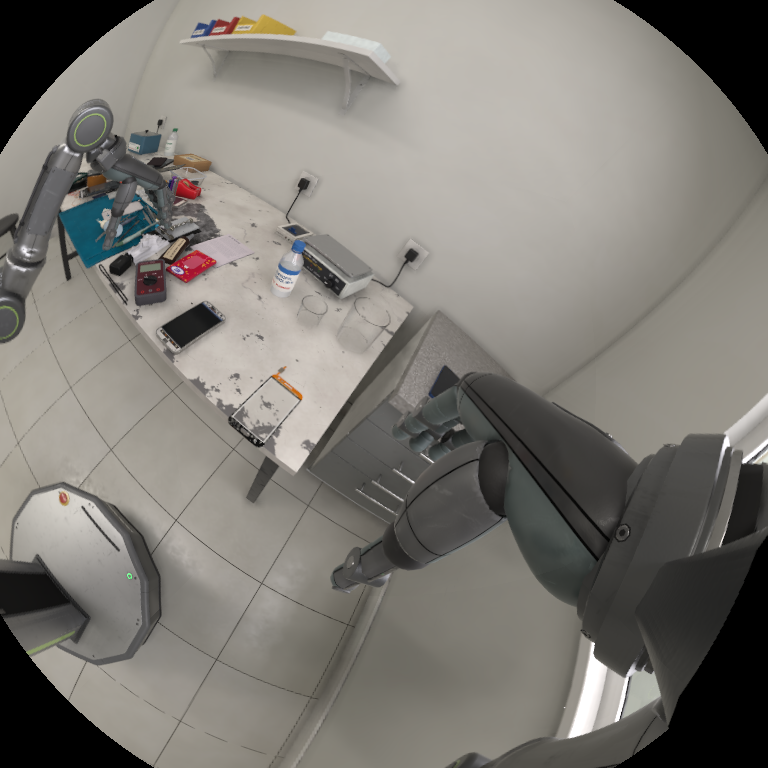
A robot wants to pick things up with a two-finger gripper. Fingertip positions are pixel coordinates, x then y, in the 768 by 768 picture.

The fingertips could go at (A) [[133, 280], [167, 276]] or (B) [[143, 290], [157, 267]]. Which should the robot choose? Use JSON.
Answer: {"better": "A", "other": "too_narrow"}

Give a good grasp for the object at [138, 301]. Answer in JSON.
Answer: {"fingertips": [[132, 285], [168, 279]]}

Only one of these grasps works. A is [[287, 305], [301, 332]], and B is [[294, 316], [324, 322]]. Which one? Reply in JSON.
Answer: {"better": "B", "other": "slips"}

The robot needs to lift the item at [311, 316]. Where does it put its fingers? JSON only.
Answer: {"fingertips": [[292, 310], [323, 327]]}

